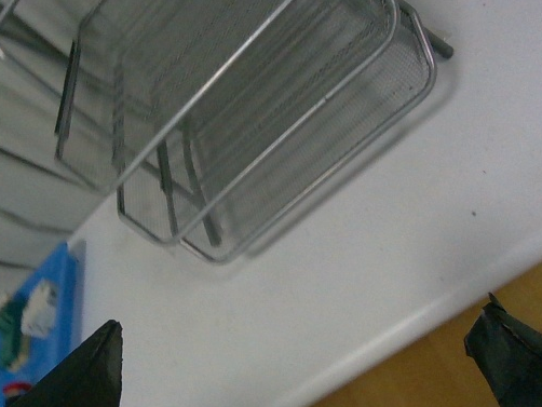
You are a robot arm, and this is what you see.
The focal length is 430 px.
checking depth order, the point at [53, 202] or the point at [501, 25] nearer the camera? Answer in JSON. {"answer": "point at [501, 25]"}
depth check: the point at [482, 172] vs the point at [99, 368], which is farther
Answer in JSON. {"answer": "point at [482, 172]"}
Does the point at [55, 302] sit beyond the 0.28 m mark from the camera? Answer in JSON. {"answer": true}
